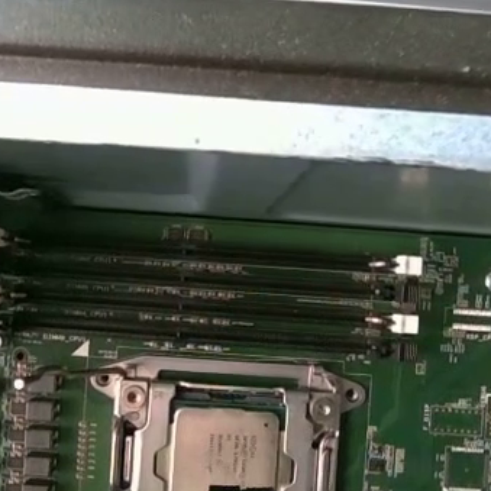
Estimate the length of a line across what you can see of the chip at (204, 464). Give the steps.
Actual span ~ 4.1 cm
Endpoints: (165, 461), (277, 472)
Span in pixels = sqrt((277 - 165)**2 + (472 - 461)**2) = 113 px
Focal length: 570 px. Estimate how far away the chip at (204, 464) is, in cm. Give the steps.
Depth = focal length * actual span / span in pixels = 570 * 4.1 / 113 = 20.7 cm
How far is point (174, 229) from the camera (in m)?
0.216
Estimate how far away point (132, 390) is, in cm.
20.9
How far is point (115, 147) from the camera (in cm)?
7.1
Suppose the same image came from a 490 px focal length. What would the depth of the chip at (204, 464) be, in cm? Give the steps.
Depth = focal length * actual span / span in pixels = 490 * 4.1 / 113 = 17.8 cm
